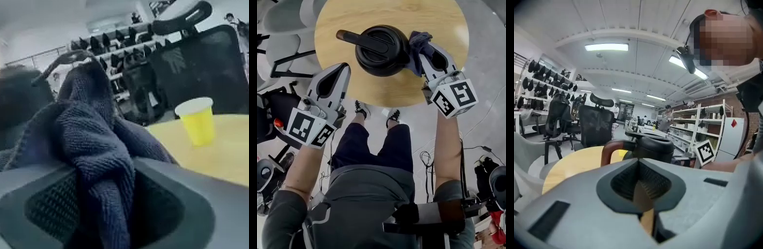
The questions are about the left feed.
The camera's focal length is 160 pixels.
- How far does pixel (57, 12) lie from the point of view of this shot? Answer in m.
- approx. 2.682 metres
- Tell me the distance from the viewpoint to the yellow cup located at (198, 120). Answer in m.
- approx. 0.285 metres
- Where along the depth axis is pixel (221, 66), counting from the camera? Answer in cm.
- approx. 78.6 centimetres
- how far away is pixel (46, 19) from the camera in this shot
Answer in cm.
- approx. 266.1 centimetres
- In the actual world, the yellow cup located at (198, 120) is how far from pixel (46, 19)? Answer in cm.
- approx. 365.6 centimetres
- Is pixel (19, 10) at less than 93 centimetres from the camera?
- no
